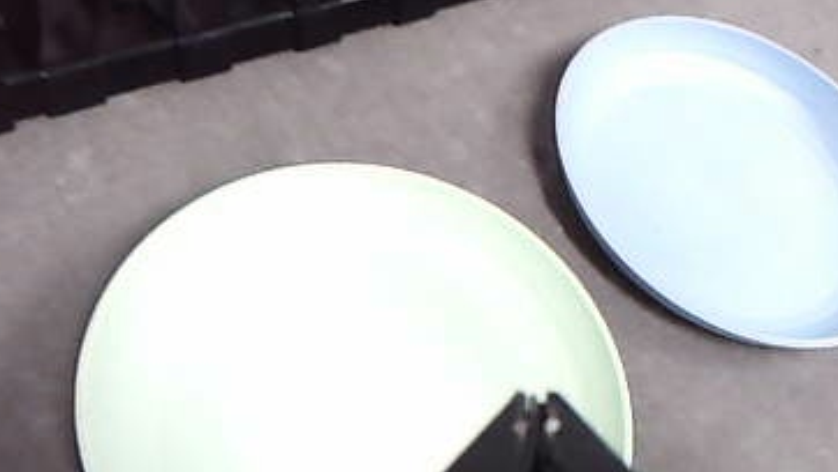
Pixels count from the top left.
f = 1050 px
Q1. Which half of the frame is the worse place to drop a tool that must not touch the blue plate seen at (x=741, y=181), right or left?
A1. right

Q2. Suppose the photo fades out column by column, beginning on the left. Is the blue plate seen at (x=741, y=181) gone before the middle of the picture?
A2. no

